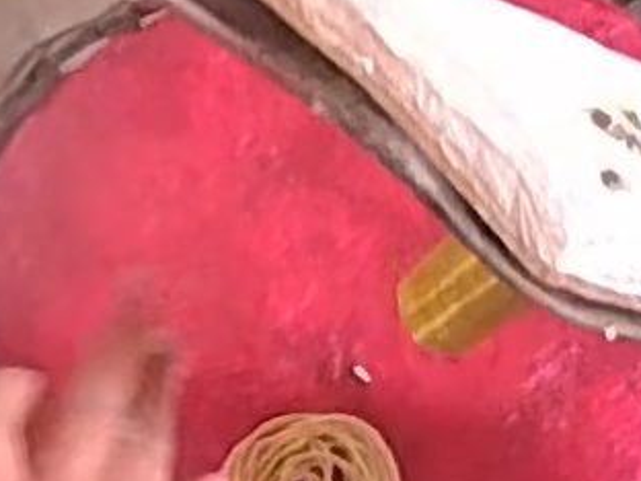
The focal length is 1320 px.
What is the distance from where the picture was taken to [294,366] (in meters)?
0.545

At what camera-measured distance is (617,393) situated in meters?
0.517

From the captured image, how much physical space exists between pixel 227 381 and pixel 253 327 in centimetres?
2.6

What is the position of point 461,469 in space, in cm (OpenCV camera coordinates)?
(5.4, 8.9, 50.7)

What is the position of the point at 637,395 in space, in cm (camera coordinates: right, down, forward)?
(12.6, 6.2, 51.5)

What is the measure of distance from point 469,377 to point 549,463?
1.95 inches

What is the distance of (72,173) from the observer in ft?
2.005

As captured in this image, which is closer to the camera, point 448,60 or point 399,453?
point 448,60

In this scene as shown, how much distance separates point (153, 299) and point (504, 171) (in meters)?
0.268

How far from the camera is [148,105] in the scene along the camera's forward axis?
2.053ft

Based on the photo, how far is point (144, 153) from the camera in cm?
61.2

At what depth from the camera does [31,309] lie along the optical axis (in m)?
0.573

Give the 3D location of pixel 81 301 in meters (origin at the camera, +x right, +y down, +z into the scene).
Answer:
(-0.097, 0.026, 0.569)

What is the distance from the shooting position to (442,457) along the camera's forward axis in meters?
0.510

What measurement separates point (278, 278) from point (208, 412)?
0.064 metres

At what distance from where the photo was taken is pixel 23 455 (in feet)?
1.353

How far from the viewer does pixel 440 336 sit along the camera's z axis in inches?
16.86

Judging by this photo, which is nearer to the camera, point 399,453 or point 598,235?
point 598,235

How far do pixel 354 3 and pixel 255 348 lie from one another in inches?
9.61
